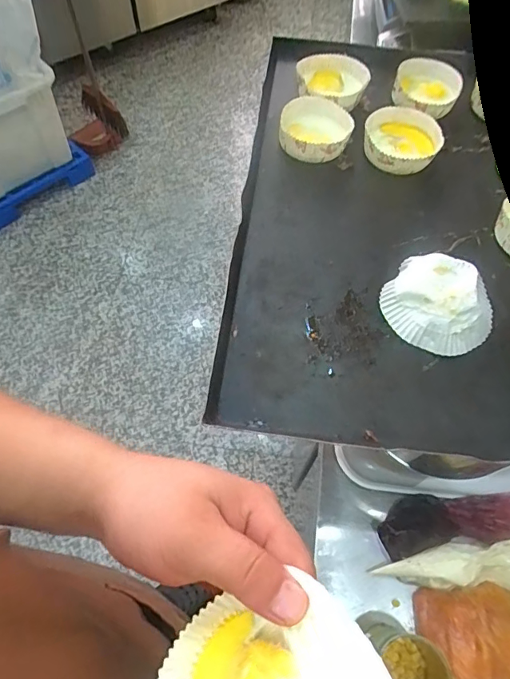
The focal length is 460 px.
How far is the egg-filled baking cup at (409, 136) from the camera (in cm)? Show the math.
Endpoints: (363, 140), (444, 140)
True span ≈ 10.4 cm
Apparent span = 444 - 363 = 81 px
Distance = focal length * true span / apparent span = 460 * 10.4 / 81 = 59.1 cm
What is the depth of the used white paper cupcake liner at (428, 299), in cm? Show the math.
Endpoints: (379, 304), (491, 304)
True span ≈ 11.5 cm
Apparent span = 491 - 379 = 112 px
Distance = focal length * true span / apparent span = 460 * 11.5 / 112 = 47.2 cm
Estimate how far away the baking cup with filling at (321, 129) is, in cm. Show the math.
Endpoints: (278, 128), (354, 128)
True span ≈ 9.7 cm
Apparent span = 354 - 278 = 76 px
Distance = focal length * true span / apparent span = 460 * 9.7 / 76 = 58.7 cm
